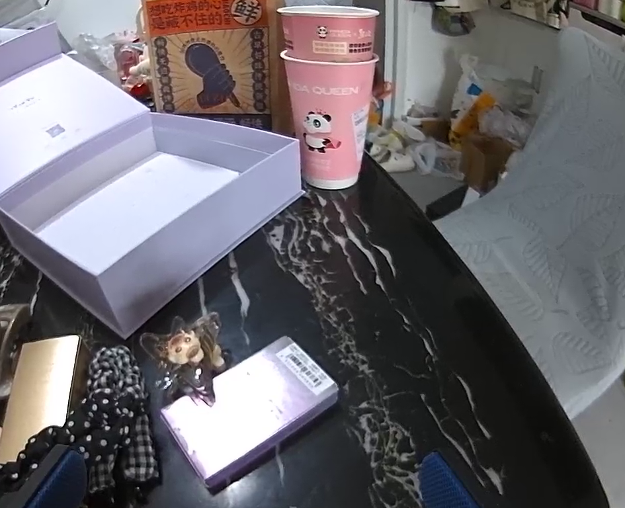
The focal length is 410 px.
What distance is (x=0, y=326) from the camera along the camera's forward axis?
0.223 m

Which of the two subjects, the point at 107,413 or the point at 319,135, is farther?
the point at 319,135

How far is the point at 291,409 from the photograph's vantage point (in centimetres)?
20.4

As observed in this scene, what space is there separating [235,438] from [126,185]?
333mm

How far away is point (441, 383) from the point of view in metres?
0.236

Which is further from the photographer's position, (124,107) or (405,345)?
(124,107)

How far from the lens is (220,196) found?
0.975 feet

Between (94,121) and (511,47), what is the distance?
2250 millimetres

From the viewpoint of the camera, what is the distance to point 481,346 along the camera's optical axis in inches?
10.19

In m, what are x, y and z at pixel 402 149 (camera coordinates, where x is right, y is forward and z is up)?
(0.464, 2.011, 0.539)

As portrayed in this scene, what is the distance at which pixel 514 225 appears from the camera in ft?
2.466

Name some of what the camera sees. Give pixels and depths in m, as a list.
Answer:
- flat purple carton [255, 407]: 0.205 m

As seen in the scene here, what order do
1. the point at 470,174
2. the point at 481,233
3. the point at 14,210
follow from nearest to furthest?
the point at 14,210 → the point at 481,233 → the point at 470,174

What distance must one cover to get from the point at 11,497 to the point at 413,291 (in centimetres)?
27.7

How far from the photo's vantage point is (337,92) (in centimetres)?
33.1

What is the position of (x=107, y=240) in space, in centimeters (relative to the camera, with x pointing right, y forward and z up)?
(-18.6, 34.1, 1.8)

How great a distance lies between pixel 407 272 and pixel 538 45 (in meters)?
2.152

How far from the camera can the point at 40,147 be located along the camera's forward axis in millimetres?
368
